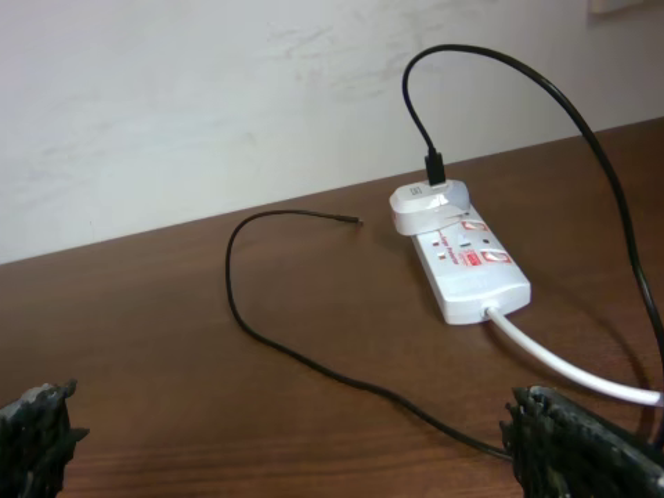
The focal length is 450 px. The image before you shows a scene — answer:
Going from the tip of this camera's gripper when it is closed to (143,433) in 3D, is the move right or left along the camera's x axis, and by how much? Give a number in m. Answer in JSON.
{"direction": "left", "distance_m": 0.129}

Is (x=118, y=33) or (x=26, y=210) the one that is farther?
(x=26, y=210)

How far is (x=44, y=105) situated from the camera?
1.792ft

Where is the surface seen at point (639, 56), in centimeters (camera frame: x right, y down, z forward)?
(35.6, -22.5, 55.8)

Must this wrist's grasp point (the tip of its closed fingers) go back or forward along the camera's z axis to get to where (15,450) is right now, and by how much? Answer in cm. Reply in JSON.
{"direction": "back", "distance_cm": 2.4}

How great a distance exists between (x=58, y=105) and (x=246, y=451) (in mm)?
508

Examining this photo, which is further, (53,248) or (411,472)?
(53,248)

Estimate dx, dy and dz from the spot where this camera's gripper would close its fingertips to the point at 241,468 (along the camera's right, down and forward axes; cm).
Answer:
(-4.7, 10.4, 18.5)

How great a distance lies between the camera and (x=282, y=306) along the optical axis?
0.419 meters

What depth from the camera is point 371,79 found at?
1.820 ft

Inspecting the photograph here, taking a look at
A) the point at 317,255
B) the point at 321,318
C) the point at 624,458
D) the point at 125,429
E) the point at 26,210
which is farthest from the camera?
the point at 26,210

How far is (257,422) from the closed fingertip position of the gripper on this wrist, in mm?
234

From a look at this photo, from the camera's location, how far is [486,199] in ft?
1.685

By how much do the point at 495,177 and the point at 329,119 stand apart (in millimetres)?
214

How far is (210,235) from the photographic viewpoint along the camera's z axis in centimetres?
58.4

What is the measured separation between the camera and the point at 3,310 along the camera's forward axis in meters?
0.524

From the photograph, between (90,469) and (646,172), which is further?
(646,172)

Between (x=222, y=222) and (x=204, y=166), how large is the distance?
7.9cm

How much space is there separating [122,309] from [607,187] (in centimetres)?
52.4

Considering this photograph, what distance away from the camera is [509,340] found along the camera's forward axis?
0.332m

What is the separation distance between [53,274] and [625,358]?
64.0 cm

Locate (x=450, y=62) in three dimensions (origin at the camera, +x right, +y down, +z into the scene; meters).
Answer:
(0.140, -0.222, 0.550)

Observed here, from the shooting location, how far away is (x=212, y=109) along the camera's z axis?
56.2 cm

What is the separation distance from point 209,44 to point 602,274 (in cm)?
47.0

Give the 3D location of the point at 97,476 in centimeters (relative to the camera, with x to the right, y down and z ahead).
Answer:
(-16.1, 15.6, 29.1)

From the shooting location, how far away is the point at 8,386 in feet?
1.286

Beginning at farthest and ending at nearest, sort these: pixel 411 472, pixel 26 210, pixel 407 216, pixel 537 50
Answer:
pixel 26 210, pixel 537 50, pixel 407 216, pixel 411 472
